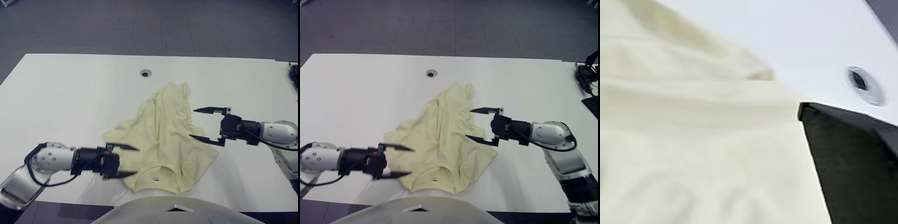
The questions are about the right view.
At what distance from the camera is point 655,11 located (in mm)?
311

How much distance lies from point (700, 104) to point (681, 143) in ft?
0.13

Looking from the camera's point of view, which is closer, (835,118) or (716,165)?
(835,118)

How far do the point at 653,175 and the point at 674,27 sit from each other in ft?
0.52

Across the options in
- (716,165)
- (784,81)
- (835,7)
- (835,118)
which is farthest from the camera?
(835,7)

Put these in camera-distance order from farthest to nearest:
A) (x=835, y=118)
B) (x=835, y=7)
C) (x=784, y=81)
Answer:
1. (x=835, y=7)
2. (x=784, y=81)
3. (x=835, y=118)

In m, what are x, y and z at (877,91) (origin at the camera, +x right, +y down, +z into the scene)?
(0.159, -0.028, 0.468)

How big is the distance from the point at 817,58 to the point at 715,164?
0.24m

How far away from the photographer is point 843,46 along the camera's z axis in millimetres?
494

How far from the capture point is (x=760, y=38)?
397mm

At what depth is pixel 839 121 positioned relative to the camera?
89 mm

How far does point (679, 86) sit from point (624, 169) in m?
0.08

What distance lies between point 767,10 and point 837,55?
11.1 centimetres

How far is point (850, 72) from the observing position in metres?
0.46

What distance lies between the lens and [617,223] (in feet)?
0.63

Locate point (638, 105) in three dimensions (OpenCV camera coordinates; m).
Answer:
(-0.082, -0.004, 0.238)

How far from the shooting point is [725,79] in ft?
1.02

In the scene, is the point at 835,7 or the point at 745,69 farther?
the point at 835,7

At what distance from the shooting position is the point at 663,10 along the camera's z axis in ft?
1.03

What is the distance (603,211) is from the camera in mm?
190

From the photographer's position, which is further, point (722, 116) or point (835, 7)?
point (835, 7)

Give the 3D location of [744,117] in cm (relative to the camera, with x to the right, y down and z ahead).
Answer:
(-0.4, 0.5, 29.8)

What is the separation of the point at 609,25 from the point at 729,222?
0.20m
